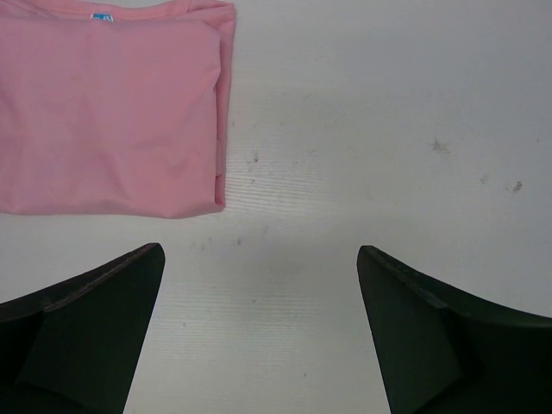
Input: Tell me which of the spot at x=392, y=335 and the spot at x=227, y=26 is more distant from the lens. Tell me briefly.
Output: Farther: the spot at x=227, y=26
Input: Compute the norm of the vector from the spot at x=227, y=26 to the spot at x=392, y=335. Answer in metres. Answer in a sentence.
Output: It comes to 0.336 m.
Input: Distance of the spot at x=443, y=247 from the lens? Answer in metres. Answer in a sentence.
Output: The spot at x=443, y=247 sits about 0.351 m away.
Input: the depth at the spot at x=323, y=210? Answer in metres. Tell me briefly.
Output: About 0.349 m from the camera.
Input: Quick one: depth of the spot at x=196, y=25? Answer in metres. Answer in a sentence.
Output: It's 0.316 m away.
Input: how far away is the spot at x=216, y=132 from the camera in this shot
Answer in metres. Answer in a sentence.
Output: I'd say 0.318 m.
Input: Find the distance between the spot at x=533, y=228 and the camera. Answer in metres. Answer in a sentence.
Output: The spot at x=533, y=228 sits about 0.353 m away.
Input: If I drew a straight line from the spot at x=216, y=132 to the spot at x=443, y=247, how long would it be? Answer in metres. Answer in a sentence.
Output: They're about 0.260 m apart.
